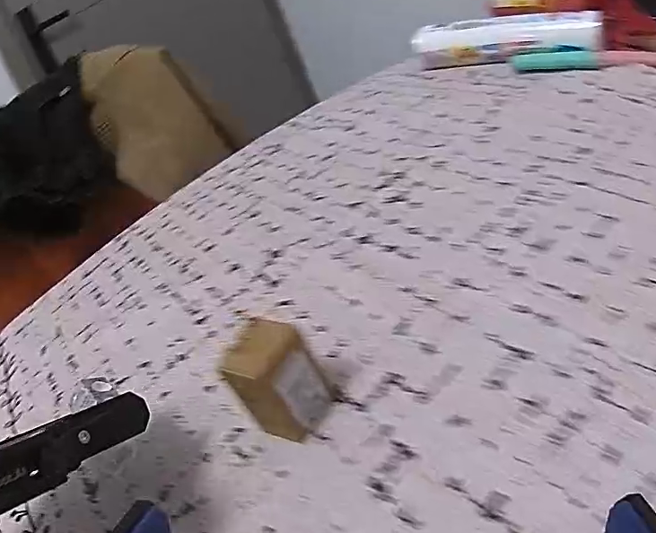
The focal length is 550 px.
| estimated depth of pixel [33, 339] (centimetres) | 43 |
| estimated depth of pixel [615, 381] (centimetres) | 20 |
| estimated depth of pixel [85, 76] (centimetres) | 76 |
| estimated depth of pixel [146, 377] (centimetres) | 32 |
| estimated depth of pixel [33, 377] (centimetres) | 38 |
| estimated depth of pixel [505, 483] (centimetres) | 18 |
